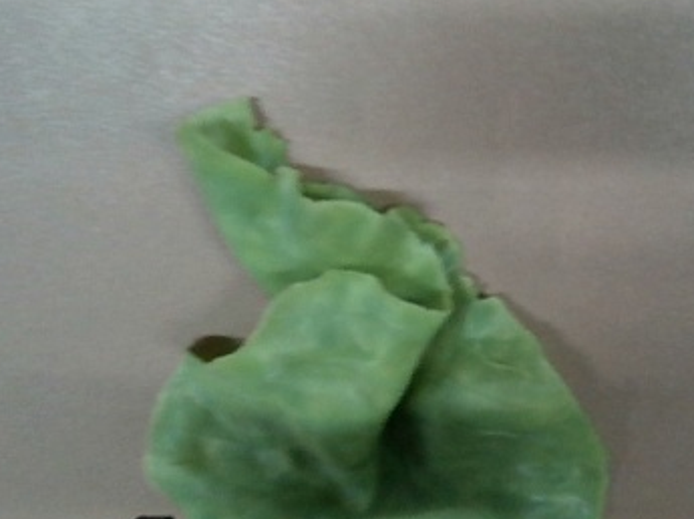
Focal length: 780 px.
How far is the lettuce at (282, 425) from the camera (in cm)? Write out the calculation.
Physical span ≈ 9.2 cm
Endpoints: (177, 503), (474, 286)
Apparent span = √((474 − 177)² + (503 − 286)²) = 368 px
Distance = focal length × physical span / apparent span = 780 × 9.2 / 368 = 19.5 cm
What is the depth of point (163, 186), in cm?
17.4
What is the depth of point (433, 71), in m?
0.168
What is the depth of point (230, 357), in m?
0.176
